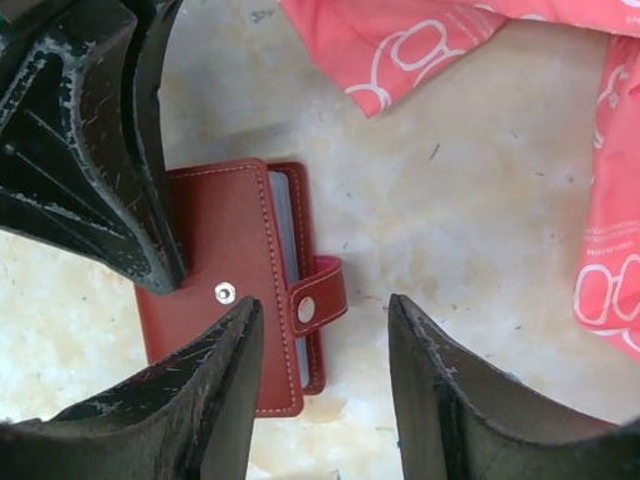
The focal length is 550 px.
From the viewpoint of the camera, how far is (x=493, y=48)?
0.213 metres

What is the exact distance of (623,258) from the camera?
19.9 centimetres

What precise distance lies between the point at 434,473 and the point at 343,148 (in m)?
0.165

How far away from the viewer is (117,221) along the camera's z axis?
183 millimetres

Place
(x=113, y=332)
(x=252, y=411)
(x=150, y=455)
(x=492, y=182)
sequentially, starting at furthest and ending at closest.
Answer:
(x=113, y=332), (x=492, y=182), (x=252, y=411), (x=150, y=455)

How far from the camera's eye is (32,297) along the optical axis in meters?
0.263

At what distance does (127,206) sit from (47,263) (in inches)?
4.41

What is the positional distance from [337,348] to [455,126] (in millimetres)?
110

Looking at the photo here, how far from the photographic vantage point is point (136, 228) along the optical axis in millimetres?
181

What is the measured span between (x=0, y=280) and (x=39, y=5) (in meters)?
0.193

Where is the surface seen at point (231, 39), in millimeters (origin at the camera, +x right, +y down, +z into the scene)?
(-37, -84, 228)

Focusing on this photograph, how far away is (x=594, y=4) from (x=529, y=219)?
0.084 meters

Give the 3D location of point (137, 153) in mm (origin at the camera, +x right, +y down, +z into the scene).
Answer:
(-57, -27, 172)

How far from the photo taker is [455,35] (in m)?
0.205

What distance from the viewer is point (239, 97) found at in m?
0.231

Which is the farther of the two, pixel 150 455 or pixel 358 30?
pixel 358 30

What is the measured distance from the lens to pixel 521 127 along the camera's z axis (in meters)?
0.217

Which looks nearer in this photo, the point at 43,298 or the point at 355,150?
the point at 355,150

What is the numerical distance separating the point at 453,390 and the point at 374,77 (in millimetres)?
147

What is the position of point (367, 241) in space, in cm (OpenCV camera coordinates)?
(2.1, 0.1, 23.5)

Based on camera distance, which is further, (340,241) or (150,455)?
(340,241)

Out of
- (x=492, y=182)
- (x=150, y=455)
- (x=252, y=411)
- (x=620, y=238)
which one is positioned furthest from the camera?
(x=492, y=182)

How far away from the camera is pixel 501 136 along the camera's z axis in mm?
219
